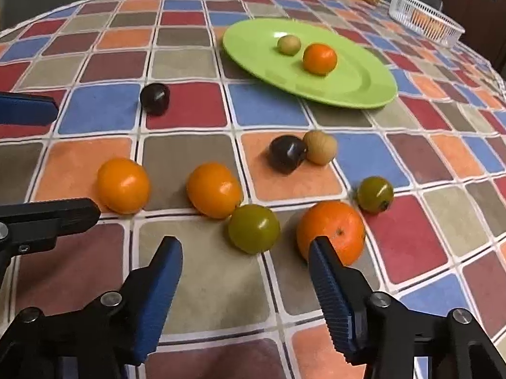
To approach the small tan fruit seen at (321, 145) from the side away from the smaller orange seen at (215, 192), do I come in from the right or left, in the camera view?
Right.

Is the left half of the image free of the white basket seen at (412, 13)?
Yes.

